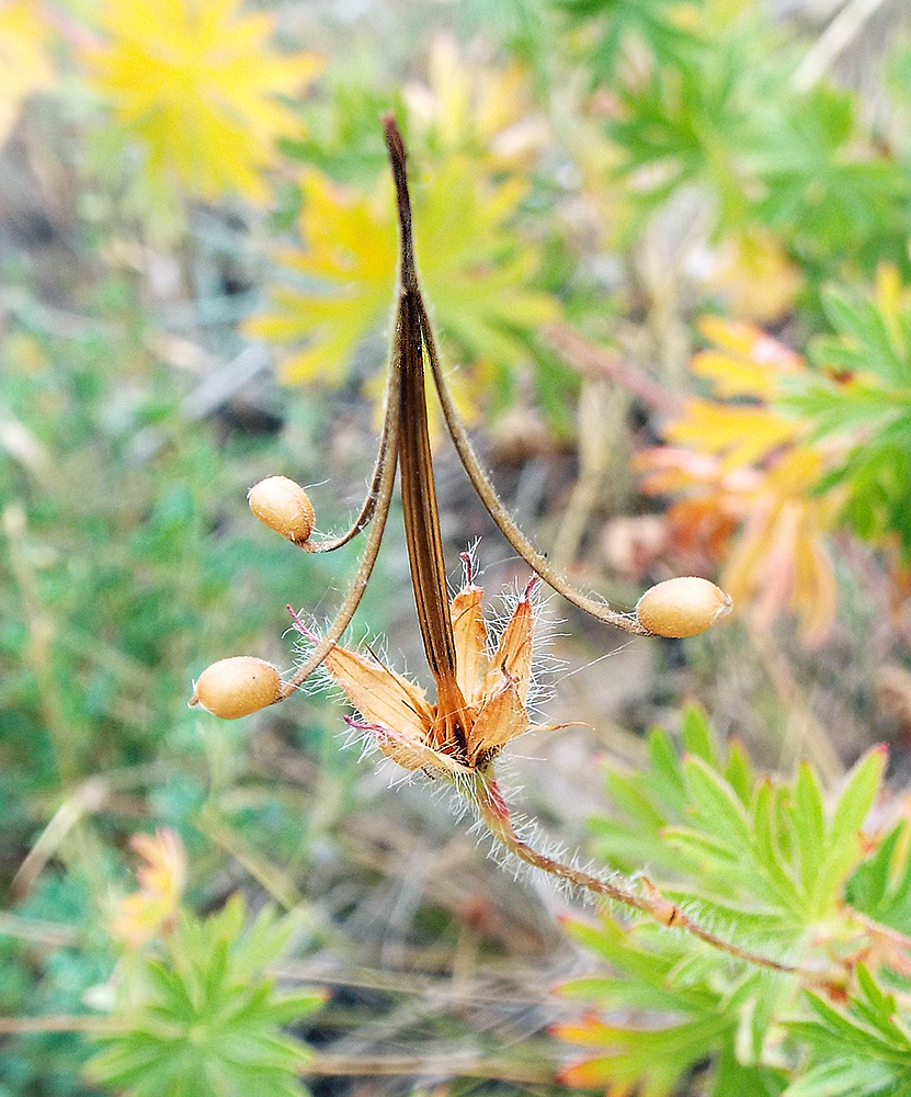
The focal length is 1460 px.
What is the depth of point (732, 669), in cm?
15.8
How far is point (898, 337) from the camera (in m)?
0.114
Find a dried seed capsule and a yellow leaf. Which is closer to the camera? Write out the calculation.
Dried seed capsule: pixel (682, 607), depth ~ 6.6 cm
Yellow leaf: pixel (368, 264), depth ~ 14.1 cm
Compare the depths: 6.6 < 14.1
Closer: dried seed capsule
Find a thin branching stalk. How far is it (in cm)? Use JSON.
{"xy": [619, 893], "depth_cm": 7.6}
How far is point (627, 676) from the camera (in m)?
0.169
